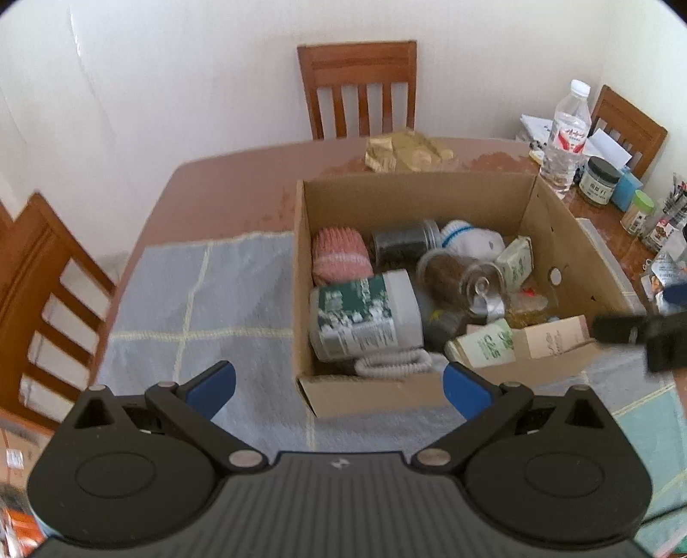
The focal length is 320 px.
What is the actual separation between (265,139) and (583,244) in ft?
3.567

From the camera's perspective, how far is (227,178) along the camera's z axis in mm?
525

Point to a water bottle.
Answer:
(566, 137)

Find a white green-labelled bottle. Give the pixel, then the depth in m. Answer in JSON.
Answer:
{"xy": [365, 318], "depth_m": 0.227}

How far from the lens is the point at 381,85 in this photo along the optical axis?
0.905 metres

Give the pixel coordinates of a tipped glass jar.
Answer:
[462,279]

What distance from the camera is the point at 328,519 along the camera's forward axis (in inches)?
1.68

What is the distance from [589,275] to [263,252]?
1.246ft

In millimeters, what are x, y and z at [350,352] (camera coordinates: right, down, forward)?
(8, 48, 237)

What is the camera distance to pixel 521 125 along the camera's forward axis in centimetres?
97.1

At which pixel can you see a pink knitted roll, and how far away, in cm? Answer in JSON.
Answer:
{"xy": [341, 256], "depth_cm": 33.4}

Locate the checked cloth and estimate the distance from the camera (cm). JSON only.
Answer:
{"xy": [206, 309], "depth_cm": 34.7}

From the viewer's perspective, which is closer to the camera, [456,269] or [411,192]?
[456,269]

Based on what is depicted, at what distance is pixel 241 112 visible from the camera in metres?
0.964

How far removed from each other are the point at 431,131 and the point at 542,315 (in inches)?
40.37

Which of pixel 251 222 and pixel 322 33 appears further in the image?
pixel 322 33

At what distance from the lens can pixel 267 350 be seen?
0.314m

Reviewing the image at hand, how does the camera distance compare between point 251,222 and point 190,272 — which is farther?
point 251,222

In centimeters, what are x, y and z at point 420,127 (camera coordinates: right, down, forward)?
(30.4, -60.9, 106.9)

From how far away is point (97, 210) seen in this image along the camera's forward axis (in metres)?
1.172

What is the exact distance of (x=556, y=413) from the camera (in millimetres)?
69

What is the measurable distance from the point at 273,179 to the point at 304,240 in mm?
274
